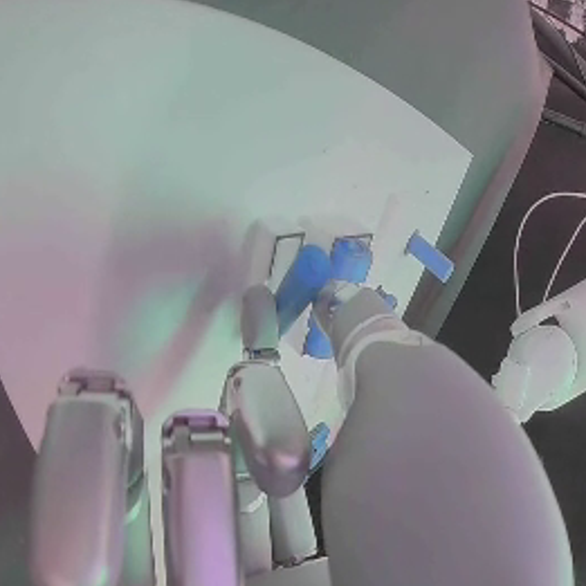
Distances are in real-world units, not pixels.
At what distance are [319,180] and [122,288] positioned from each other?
10.2cm

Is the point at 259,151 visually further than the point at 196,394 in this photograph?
No

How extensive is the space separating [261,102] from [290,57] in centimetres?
1.9

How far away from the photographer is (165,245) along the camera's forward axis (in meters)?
0.11

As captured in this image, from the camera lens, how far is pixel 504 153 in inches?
16.09

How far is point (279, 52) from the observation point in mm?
108

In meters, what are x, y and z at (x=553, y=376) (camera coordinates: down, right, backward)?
(0.064, 0.320, -0.282)

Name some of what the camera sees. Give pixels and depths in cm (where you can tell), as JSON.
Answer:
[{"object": "blue block", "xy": [301, 277]}, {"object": "board", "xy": [131, 162], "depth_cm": 8.9}]

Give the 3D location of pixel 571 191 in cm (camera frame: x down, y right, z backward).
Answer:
(-23.1, 62.0, -51.6)

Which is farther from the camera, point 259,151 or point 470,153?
point 470,153

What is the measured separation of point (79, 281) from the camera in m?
0.09

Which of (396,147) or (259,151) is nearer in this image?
(259,151)

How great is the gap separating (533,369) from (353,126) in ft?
1.09

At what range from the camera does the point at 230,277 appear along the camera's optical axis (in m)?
0.14

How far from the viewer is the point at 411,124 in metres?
0.19

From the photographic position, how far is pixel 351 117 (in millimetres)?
151

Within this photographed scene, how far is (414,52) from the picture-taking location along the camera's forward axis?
0.528ft

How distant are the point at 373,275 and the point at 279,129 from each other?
0.15 metres
